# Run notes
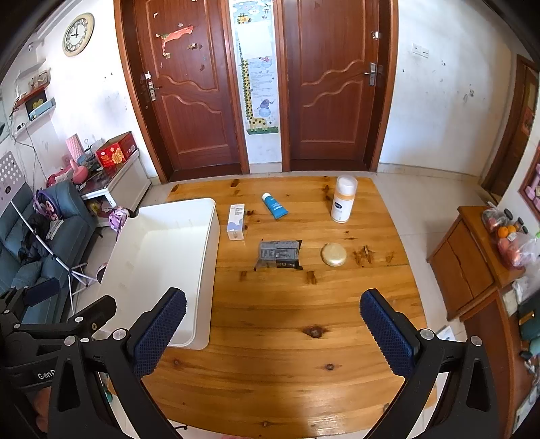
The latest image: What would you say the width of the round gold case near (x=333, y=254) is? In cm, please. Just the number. 5.7
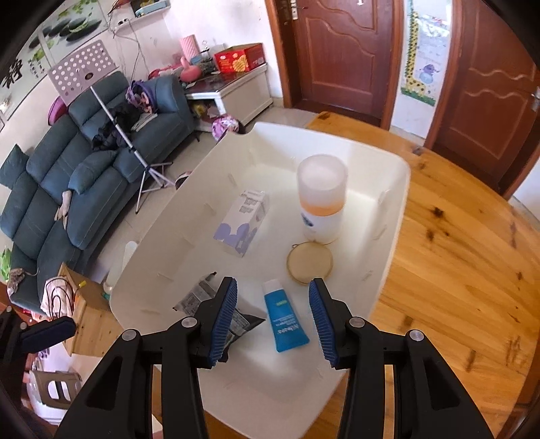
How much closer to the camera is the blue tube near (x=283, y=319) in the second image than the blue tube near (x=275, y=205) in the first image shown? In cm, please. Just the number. 30.7
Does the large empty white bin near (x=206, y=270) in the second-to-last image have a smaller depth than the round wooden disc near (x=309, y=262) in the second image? no
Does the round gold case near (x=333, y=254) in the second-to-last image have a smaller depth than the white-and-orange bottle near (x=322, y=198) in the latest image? no
